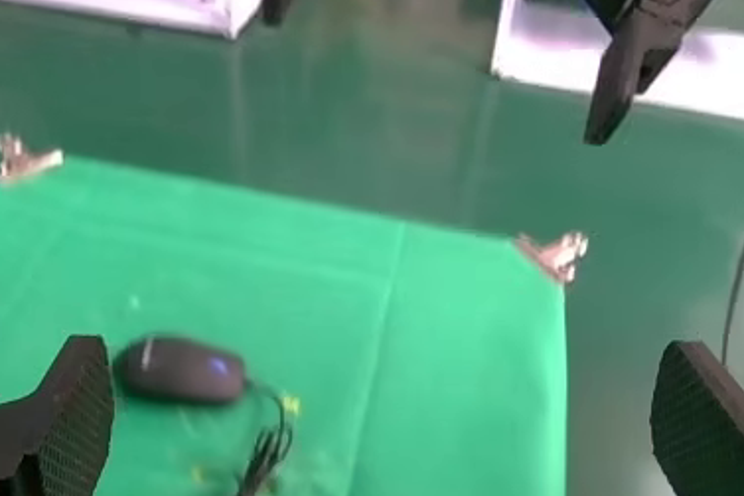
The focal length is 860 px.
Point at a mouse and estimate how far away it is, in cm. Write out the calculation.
Pixel: (174, 370)
Opposite edges: (177, 402), (184, 339)
Apparent size = √((184 - 177)² + (402 - 339)²) = 63 px
Actual size ≈ 5.2 cm
Depth = focal length × actual size / apparent size = 860 × 5.2 / 63 = 71.0 cm
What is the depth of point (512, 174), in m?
2.178
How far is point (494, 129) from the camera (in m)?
2.333
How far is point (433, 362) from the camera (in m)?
0.746
